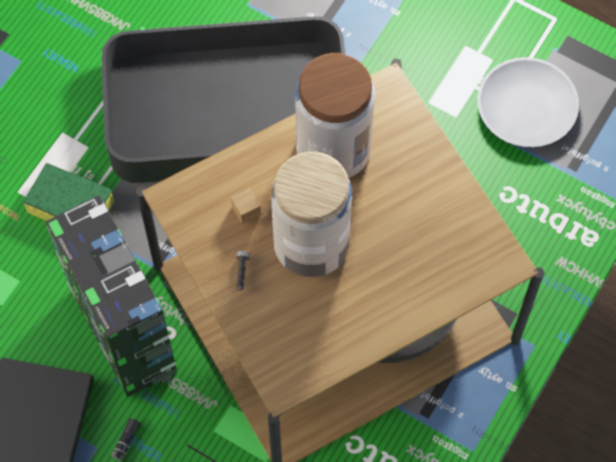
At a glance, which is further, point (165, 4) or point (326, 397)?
point (165, 4)

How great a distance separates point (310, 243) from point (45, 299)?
0.450m

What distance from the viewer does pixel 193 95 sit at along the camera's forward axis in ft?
6.712

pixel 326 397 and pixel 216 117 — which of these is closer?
pixel 326 397

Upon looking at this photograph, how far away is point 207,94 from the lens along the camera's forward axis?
80.56 inches

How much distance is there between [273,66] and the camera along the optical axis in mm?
2063

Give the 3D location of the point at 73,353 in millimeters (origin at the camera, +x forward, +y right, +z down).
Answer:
(1909, -280, 146)

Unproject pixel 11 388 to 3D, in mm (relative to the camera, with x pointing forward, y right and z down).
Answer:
(1868, -347, 184)

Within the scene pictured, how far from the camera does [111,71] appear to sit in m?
2.059

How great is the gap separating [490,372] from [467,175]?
0.269m

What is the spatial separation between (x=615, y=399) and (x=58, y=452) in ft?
3.695

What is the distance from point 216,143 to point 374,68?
0.230 m

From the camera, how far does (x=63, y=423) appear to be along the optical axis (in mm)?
1851

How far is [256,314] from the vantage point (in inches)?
66.87

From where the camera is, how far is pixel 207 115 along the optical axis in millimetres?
2034

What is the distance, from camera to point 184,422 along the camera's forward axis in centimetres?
187.5

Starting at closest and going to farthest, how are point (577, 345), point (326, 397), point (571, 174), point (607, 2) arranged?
point (326, 397) → point (571, 174) → point (577, 345) → point (607, 2)
